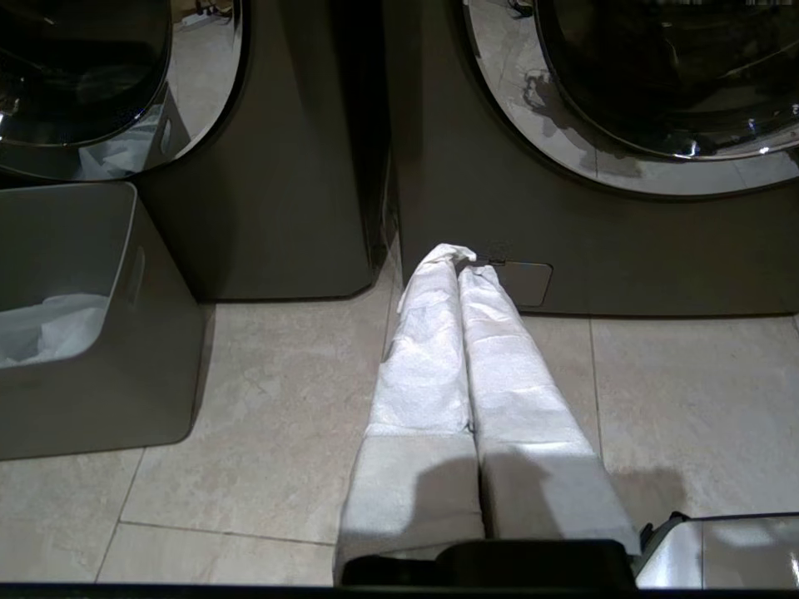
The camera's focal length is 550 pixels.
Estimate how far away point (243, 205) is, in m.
0.750
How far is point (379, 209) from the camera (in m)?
0.881
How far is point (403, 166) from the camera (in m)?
0.688
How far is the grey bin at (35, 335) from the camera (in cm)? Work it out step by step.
True size ≈ 37.5 cm
Edges: (23, 189), (45, 455)
Apparent size = √((45 - 23)² + (455 - 189)²) = 267 px
Depth = focal length × true size / apparent size = 550 × 37.5 / 267 = 77.2 cm
